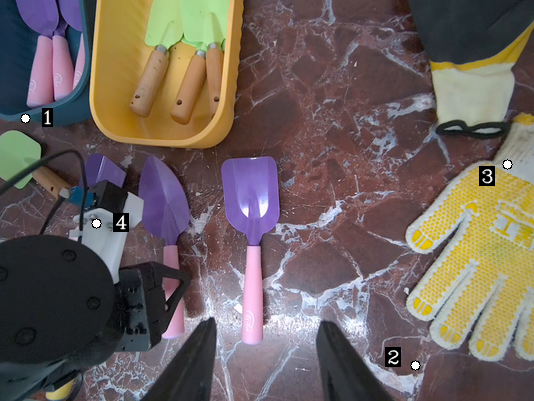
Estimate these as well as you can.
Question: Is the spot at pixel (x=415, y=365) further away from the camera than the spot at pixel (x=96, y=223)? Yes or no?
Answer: yes

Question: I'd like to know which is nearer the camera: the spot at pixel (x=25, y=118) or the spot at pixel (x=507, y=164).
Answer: the spot at pixel (x=507, y=164)

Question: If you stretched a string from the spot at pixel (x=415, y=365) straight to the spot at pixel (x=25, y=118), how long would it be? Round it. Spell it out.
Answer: fifty-four centimetres

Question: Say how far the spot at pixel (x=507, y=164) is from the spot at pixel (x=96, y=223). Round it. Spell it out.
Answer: forty-one centimetres

